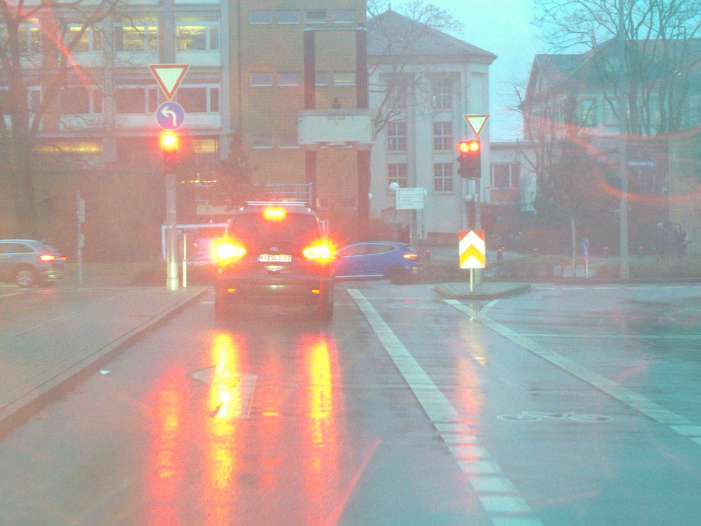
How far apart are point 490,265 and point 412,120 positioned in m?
3.30

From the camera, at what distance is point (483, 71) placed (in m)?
37.7

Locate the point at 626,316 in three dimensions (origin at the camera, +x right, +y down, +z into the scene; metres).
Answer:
(5.45, 1.06, 34.26)

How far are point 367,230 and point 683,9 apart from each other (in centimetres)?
935

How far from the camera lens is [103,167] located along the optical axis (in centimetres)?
3467

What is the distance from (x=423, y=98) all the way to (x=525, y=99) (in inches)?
147

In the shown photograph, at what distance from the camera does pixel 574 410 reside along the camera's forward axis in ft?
113

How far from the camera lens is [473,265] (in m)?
34.5

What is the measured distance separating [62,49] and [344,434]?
9.56 metres

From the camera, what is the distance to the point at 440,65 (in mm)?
34688

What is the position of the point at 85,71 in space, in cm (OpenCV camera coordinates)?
(-533, -383, 3447)

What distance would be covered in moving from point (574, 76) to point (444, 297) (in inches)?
200

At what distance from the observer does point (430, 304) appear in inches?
1371

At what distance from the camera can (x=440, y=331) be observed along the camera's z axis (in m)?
34.8

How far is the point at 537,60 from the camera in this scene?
37550 millimetres

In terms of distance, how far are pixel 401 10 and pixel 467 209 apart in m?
4.19

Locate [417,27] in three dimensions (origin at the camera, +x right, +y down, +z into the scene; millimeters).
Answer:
(1354, -4696, 34607)

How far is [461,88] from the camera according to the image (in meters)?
34.6
